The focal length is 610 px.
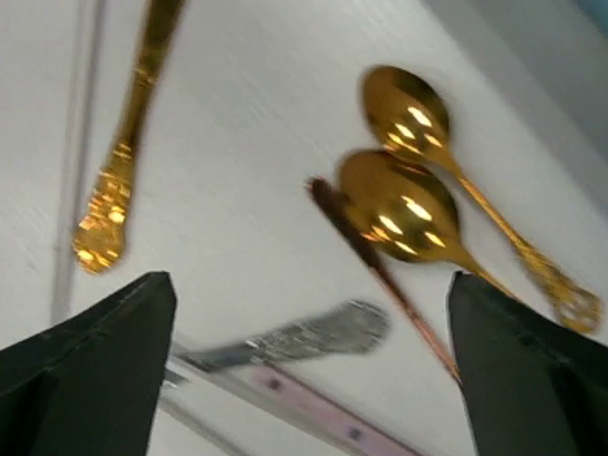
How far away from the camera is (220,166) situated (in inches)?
11.81

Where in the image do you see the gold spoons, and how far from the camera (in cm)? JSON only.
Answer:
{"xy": [398, 212], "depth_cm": 28.4}

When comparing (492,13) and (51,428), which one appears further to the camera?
(492,13)

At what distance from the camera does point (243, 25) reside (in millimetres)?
292

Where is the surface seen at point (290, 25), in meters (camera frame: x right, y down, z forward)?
(-0.007, -0.098, 0.290)

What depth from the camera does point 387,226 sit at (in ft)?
0.939

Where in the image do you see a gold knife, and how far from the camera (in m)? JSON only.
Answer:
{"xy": [150, 65], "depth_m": 0.298}

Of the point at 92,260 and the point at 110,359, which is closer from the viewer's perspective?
the point at 110,359

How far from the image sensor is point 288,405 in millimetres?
307

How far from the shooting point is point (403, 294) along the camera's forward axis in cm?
29.7

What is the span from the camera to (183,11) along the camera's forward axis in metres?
0.294

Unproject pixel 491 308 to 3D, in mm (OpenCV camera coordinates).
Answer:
(35, 15, 115)

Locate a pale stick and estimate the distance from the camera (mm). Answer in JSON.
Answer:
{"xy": [82, 96], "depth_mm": 303}

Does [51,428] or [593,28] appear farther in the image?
[593,28]

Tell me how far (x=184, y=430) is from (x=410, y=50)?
0.220m

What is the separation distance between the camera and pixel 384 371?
0.993 ft

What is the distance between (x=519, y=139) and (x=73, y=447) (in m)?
0.246

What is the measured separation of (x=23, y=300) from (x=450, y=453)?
0.755ft

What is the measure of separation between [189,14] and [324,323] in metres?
0.165

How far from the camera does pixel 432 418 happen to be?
30.3 centimetres

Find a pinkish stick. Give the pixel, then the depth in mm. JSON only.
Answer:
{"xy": [344, 421], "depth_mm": 305}
